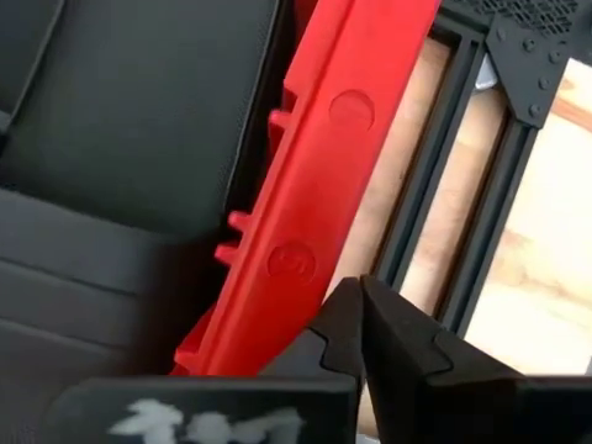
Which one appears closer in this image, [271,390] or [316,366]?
[271,390]

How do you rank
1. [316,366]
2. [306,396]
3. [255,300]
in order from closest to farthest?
[306,396], [316,366], [255,300]

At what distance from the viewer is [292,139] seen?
10.2 centimetres

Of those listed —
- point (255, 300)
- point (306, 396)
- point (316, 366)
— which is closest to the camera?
point (306, 396)

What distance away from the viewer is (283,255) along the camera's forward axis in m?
0.103

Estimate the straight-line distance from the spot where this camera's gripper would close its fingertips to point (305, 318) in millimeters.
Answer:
16

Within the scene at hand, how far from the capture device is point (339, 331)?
7.1 cm

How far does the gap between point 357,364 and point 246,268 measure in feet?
0.159

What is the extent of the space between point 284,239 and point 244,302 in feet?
0.062

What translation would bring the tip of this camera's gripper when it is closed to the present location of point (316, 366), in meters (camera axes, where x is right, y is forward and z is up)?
(-0.013, -0.049, -0.003)

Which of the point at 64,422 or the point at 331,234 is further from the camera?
the point at 331,234

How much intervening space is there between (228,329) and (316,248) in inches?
1.19

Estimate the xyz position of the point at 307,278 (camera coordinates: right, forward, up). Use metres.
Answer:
(0.003, 0.103, -0.014)

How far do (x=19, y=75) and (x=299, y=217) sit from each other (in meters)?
0.243

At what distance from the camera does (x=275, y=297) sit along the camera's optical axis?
0.335 feet

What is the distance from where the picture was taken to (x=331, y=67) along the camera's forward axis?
0.101 meters

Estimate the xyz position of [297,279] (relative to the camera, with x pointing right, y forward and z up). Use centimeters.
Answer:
(0.1, 10.3, -1.5)

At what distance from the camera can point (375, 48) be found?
10.2 cm

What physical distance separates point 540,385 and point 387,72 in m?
0.087

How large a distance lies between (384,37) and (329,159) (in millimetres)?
35

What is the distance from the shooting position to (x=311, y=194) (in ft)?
0.335

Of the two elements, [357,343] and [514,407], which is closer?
[514,407]

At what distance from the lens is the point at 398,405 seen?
0.068 meters

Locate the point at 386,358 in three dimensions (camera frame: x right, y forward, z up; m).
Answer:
(0.017, 0.075, -0.026)

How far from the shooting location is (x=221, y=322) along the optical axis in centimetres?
10.3
